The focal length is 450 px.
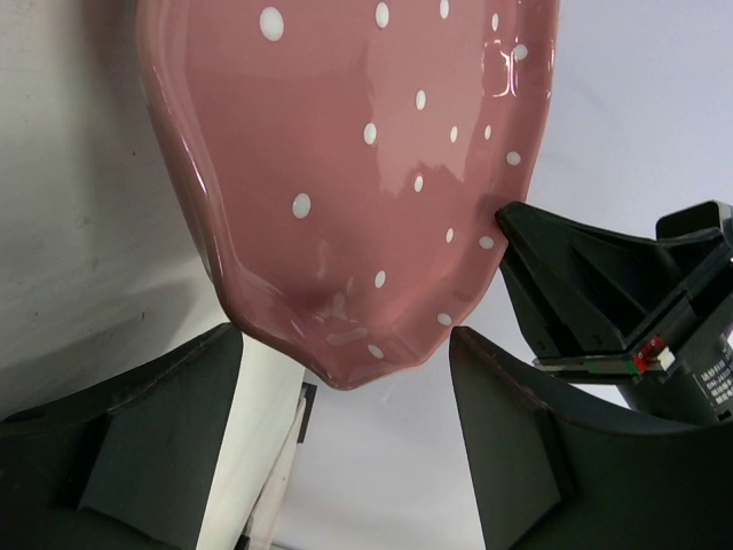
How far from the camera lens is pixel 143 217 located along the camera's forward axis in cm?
10.6

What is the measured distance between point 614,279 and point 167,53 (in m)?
0.199

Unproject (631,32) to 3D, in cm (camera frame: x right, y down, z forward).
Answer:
(23.9, -22.1, 39.2)

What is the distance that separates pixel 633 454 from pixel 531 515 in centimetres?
3.7

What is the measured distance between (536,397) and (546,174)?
1.352 ft

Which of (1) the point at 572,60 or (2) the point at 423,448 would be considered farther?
(2) the point at 423,448

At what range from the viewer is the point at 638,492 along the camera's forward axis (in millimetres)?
54

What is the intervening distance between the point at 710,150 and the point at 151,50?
505 mm

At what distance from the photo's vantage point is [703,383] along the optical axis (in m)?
0.205

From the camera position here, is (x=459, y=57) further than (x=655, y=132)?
No

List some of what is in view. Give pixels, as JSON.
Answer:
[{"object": "pink plate", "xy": [367, 172]}]

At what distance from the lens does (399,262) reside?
175 mm

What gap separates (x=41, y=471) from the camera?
0.188 feet

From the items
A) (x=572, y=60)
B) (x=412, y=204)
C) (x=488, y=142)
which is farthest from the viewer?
(x=572, y=60)

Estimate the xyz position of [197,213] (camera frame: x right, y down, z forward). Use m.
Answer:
(-0.030, -0.013, 0.082)

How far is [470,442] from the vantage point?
0.123 m

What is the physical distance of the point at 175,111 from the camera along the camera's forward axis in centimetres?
7.5

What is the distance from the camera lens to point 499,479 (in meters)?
0.097
